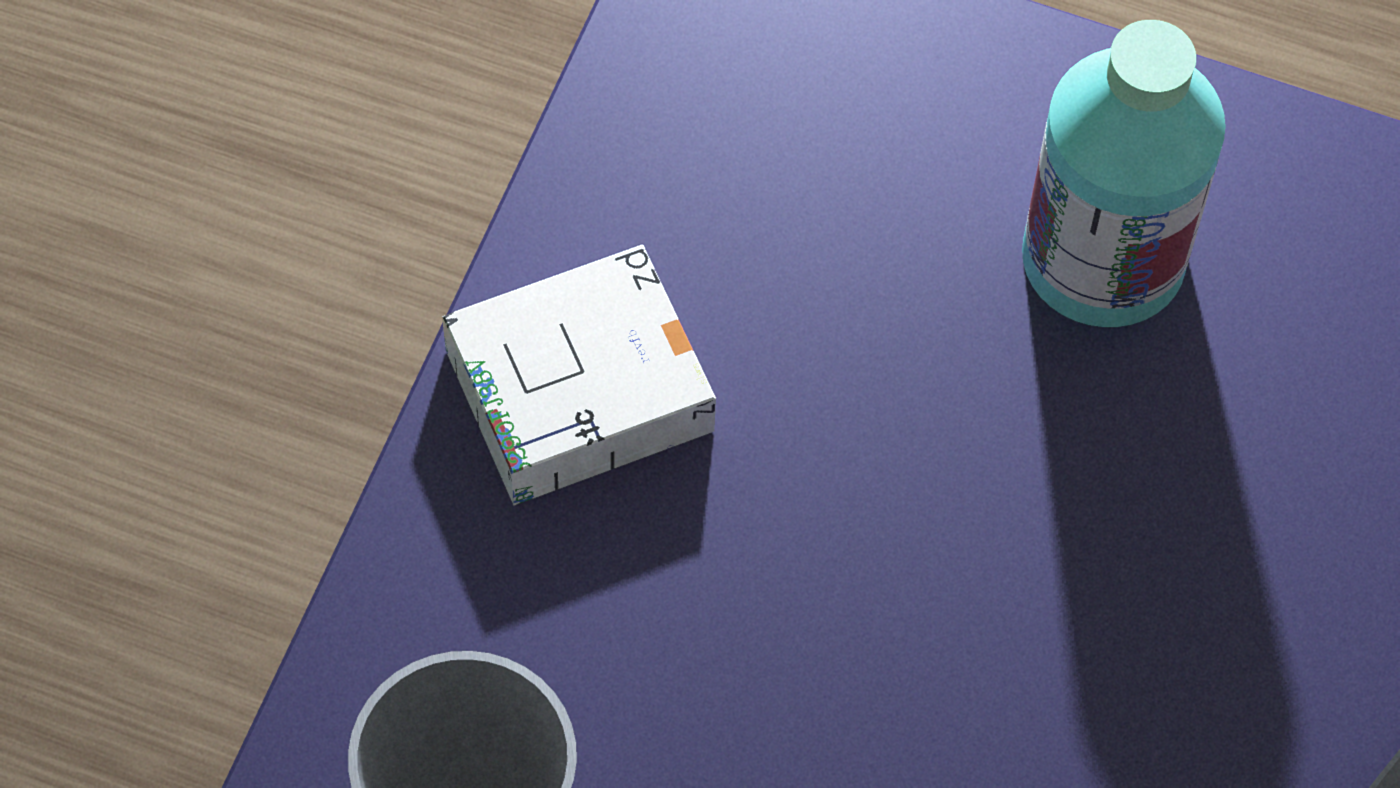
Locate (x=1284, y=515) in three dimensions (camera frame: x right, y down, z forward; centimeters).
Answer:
(21.8, 4.5, 129.2)

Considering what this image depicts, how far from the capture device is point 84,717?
1.905m

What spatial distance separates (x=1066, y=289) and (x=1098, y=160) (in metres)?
0.087

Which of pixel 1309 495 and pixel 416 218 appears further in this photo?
pixel 416 218

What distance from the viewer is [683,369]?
1.284m

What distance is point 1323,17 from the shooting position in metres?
2.130

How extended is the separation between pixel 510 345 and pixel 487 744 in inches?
6.44

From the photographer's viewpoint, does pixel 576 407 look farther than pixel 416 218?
No

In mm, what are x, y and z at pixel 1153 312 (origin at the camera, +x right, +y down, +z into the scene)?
(174, -31, 1328)

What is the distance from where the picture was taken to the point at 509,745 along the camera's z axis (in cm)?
119.7

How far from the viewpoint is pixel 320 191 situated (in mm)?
2061

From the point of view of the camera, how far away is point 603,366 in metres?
1.284

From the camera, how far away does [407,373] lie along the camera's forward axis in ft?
6.582

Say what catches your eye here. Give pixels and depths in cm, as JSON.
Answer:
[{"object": "bottle", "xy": [1123, 178], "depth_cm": 123.7}]

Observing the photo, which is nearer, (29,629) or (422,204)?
(29,629)

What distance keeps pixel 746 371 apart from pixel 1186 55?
0.700 feet

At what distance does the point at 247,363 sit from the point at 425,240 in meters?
0.130

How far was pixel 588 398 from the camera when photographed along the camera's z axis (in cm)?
127.7
